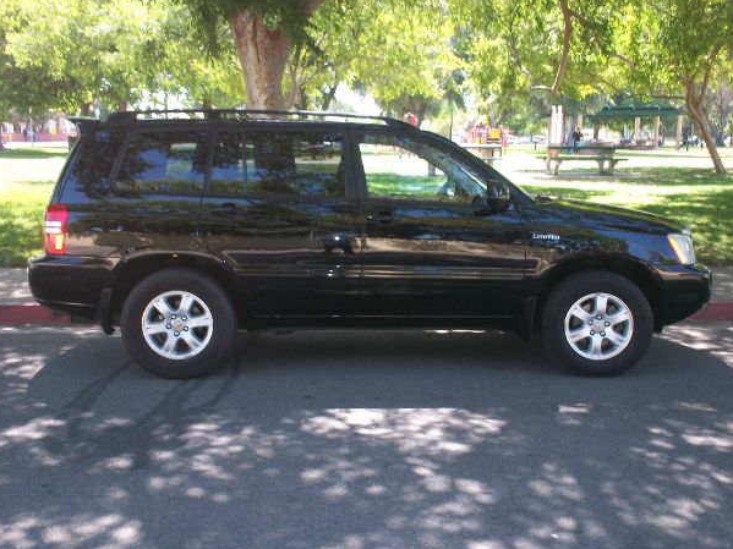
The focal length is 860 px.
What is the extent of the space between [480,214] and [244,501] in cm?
287

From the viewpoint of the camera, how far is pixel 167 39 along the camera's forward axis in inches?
968

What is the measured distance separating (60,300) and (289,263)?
1663 mm

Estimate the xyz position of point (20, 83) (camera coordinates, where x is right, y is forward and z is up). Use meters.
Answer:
(-17.03, 42.09, 9.39)

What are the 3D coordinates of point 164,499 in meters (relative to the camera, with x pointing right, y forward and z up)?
(-0.97, 4.09, -1.08)

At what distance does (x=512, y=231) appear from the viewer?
240 inches

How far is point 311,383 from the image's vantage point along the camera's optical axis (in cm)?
614

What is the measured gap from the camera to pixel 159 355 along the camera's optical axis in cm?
608

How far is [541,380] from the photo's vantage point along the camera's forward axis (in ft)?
20.4

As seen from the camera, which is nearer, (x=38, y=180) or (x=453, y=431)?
(x=453, y=431)

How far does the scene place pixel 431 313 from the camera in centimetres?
621

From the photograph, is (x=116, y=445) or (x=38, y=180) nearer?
(x=116, y=445)

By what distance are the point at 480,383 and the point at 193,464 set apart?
2.37 meters

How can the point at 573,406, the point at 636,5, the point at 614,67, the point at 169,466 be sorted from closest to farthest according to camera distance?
the point at 169,466
the point at 573,406
the point at 636,5
the point at 614,67

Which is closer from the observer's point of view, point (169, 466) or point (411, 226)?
point (169, 466)

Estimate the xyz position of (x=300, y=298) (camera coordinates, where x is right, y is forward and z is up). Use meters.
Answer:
(-0.47, 6.12, -0.18)

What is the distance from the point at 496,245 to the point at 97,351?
3399 mm

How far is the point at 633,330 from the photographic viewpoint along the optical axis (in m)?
6.20

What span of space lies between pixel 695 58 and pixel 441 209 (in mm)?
13723

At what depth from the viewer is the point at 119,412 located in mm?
5432

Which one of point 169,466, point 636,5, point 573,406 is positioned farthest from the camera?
point 636,5

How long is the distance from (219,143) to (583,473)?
3.41m

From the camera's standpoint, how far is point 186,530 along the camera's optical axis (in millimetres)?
3772
